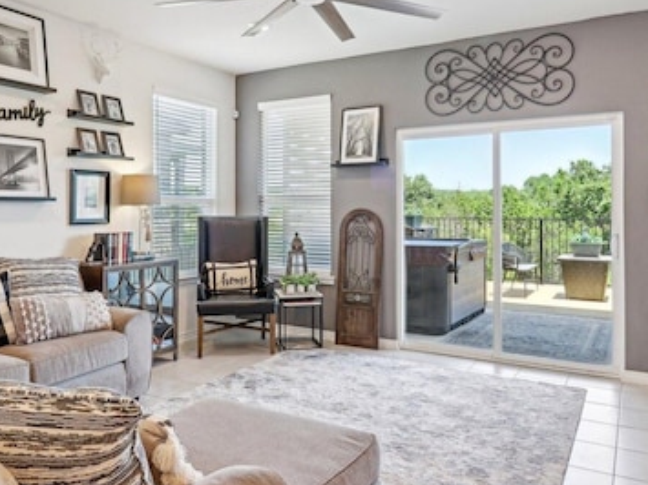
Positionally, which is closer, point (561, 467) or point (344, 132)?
point (561, 467)

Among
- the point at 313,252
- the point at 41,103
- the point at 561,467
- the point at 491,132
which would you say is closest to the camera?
the point at 561,467

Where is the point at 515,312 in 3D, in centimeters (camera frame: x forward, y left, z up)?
(486, -165, -59)

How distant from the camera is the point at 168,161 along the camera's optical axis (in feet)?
17.2

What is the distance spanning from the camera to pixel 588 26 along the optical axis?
4.30 m

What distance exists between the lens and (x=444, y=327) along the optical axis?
5.17 m

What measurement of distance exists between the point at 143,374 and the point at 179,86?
2.82 metres

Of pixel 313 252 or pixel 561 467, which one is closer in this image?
pixel 561 467

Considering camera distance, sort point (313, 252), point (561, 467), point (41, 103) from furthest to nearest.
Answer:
point (313, 252)
point (41, 103)
point (561, 467)

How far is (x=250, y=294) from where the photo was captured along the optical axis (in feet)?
17.1

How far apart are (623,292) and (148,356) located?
11.7 ft

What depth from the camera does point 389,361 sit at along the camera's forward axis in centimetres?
475

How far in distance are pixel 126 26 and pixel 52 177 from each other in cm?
135

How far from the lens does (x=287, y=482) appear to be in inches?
66.5

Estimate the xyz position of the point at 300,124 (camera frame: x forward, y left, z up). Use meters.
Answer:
(5.69, 0.25, 1.24)

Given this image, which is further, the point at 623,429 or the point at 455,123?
the point at 455,123

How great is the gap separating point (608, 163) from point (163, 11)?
3619 millimetres

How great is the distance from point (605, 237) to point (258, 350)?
10.1 ft

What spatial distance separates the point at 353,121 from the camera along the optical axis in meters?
5.29

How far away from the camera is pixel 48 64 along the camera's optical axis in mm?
4046

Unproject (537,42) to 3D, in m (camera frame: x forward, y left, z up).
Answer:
(4.48, -1.75, 1.65)

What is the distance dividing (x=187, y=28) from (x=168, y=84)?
88 cm

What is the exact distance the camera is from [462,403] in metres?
3.75
